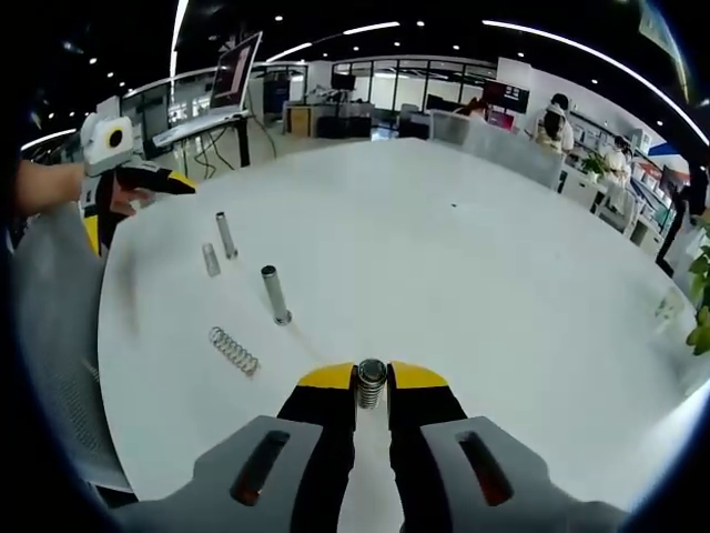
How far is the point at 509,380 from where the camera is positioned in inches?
6.03

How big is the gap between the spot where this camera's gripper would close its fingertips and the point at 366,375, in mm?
15

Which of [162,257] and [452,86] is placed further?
[452,86]

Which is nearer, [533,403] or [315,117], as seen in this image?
[533,403]

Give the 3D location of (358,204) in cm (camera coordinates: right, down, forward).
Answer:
(-0.8, -9.5, 38.0)

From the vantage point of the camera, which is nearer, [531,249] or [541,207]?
[531,249]

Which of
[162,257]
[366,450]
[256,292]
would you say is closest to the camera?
[366,450]

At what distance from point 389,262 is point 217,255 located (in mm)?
214

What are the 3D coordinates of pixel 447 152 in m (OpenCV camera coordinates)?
(0.341, -0.448, 0.842)

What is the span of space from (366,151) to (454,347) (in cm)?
66.7

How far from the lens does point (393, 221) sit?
0.34 meters

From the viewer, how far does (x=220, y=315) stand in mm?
189

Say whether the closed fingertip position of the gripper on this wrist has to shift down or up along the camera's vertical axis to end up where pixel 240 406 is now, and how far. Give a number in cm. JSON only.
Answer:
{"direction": "down", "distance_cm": 4.2}

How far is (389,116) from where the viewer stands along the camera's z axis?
4767 millimetres

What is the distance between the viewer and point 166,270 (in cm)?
22.7

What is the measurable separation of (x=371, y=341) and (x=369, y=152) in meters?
0.64

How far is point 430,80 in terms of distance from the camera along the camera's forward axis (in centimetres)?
405.4

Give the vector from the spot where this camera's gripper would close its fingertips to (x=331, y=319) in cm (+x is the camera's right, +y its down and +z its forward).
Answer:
(-3.3, -1.3, 7.5)

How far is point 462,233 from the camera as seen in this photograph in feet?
1.09

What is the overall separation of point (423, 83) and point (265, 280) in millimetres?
5935

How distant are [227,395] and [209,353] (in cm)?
4.5

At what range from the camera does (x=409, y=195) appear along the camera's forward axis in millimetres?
425

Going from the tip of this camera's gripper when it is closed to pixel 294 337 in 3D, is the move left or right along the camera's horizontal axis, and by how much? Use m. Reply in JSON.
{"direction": "left", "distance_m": 0.062}

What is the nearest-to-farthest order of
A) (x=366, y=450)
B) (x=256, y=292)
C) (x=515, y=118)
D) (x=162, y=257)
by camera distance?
(x=366, y=450), (x=256, y=292), (x=162, y=257), (x=515, y=118)

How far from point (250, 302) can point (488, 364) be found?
0.23 metres

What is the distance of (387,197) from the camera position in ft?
1.35

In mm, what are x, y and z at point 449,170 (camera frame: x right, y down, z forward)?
(248, -267, 612)
